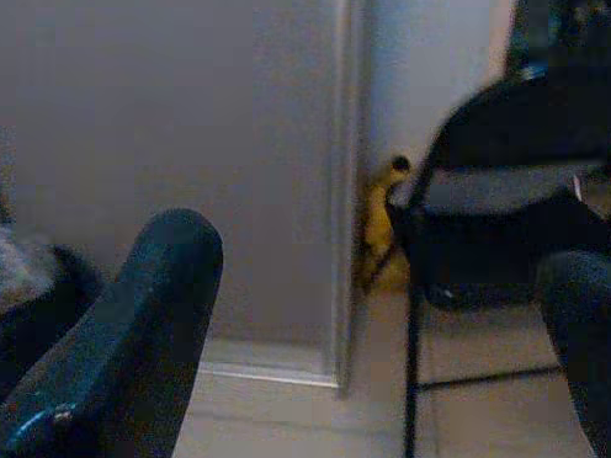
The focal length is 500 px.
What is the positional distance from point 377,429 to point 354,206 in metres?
0.458

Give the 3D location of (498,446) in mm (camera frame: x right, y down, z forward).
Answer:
(361, 407, 918)

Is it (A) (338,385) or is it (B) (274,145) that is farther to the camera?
(A) (338,385)

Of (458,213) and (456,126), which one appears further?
(458,213)

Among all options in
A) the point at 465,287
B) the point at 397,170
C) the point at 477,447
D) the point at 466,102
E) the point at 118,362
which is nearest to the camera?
the point at 118,362

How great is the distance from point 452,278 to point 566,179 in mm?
239

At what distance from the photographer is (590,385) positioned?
85 mm

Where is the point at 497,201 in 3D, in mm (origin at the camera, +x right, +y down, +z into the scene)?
(325, -47, 830)

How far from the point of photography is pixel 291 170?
792mm

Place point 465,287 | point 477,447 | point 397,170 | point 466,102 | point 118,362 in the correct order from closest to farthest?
point 118,362 → point 466,102 → point 465,287 → point 477,447 → point 397,170

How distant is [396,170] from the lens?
127.6 centimetres

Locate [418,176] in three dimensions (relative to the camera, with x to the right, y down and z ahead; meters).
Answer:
(0.159, -0.073, 0.695)

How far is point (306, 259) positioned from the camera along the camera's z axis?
885 mm

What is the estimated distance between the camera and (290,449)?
0.928 m

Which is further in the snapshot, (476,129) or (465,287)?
(465,287)

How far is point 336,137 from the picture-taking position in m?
0.735

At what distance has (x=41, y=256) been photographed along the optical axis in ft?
2.924

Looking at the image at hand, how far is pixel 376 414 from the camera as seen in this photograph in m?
0.986

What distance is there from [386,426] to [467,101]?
2.159 feet

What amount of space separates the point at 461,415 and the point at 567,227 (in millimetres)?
420

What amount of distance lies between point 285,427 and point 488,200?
0.569 metres

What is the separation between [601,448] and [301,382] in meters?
0.999

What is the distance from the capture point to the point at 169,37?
2.290ft
